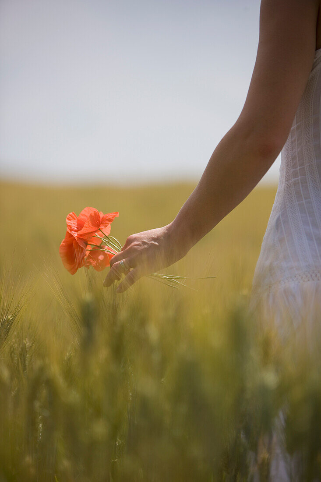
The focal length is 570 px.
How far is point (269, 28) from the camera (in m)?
0.744
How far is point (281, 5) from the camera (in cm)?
74.0
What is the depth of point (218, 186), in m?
0.764
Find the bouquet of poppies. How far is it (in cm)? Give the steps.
Location: (97, 245)
Edge pixels: (66, 230), (189, 287)
Size in the image = √((189 - 66)² + (287 - 230)²) = 136 px
Physical size ≈ 22.4 cm
Depth = focal length × physical size / size in the image = 570 × 22.4 / 136 = 93.9 cm
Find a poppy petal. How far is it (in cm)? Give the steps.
Location: (71, 253)
Edge pixels: (67, 231), (75, 272)
Size in the image = √((75 - 67)² + (272 - 231)²) = 42 px
Physical size ≈ 6.8 cm
Depth = focal length × physical size / size in the image = 570 × 6.8 / 42 = 92.3 cm
